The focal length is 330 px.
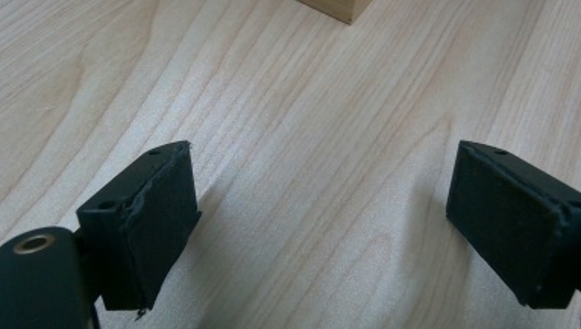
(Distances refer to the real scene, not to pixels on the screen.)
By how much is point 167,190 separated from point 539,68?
0.454 feet

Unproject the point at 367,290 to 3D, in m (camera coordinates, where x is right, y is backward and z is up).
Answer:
(0.022, -0.090, -0.035)

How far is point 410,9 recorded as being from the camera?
13.8 cm

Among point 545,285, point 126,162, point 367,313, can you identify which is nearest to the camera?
point 545,285

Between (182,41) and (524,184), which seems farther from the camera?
(182,41)

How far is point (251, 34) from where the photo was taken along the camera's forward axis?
13.3 cm

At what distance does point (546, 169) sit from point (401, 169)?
0.05m

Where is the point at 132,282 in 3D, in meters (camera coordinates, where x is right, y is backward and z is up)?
(-0.031, -0.065, -0.023)

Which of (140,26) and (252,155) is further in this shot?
(140,26)

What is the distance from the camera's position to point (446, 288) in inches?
3.54

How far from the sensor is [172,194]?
78 millimetres

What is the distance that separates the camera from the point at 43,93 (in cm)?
12.2

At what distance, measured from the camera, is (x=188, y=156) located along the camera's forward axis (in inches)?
3.47

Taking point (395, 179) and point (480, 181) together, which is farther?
point (395, 179)

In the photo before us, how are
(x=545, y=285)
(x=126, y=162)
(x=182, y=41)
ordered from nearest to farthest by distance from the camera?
(x=545, y=285)
(x=126, y=162)
(x=182, y=41)

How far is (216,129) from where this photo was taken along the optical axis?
11.4 centimetres

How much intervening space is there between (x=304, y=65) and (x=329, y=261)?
73 millimetres

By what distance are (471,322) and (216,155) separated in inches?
3.51

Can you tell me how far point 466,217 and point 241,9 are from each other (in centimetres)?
11.6

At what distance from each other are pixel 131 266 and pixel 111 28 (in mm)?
112

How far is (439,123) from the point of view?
0.11 meters

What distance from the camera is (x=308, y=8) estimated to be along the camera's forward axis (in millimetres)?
138

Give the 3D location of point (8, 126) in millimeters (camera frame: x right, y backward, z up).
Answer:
(-98, -116, 13)
